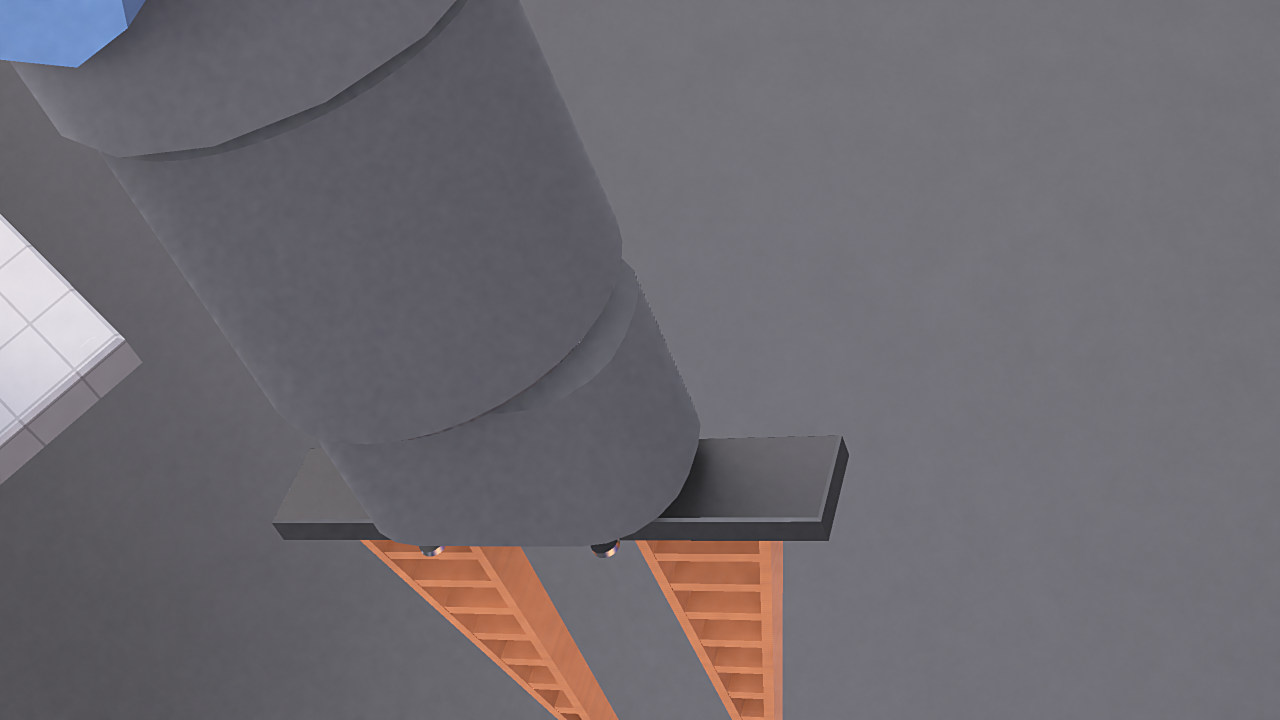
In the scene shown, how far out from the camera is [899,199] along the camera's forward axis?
167.1 cm

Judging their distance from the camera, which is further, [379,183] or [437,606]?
[437,606]

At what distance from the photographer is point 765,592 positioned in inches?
11.63

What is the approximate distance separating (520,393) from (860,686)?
4.233ft

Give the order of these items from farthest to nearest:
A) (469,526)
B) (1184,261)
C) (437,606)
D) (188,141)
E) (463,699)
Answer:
(1184,261) → (463,699) → (437,606) → (469,526) → (188,141)

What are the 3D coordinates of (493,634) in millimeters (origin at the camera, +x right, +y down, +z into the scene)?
(-29, 55, 332)

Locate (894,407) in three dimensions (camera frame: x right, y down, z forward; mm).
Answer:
(243, 45, 1587)

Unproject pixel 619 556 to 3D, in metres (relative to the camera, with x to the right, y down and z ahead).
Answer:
(-0.019, 0.181, 1.534)

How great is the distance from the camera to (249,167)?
0.21m

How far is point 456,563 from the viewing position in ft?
1.06

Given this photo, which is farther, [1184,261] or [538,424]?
[1184,261]

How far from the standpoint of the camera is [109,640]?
1508 mm

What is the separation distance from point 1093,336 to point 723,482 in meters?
1.40

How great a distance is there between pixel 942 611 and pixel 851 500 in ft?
0.43

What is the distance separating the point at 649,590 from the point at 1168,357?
1.806 ft

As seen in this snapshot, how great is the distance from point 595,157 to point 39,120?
575 mm

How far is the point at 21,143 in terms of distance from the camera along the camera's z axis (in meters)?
1.70

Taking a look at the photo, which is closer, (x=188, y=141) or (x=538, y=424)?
(x=188, y=141)

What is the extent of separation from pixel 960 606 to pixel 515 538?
1.29 meters

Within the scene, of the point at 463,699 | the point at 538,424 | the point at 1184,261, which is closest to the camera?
the point at 538,424

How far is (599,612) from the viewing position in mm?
1514

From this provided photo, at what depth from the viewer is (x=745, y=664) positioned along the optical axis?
1.039ft

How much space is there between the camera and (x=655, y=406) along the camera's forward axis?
0.879 feet
